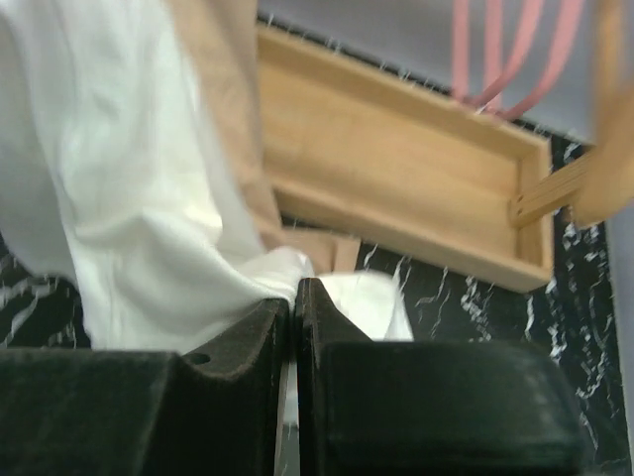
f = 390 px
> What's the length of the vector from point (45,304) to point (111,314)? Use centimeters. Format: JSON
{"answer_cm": 29.9}
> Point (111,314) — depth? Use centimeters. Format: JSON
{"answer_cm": 15.8}
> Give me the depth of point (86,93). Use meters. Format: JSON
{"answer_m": 0.155}
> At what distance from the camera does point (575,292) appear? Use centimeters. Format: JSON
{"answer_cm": 56.2}
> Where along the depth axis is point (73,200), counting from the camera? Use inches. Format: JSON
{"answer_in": 6.3}
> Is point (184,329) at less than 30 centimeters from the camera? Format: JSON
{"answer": true}
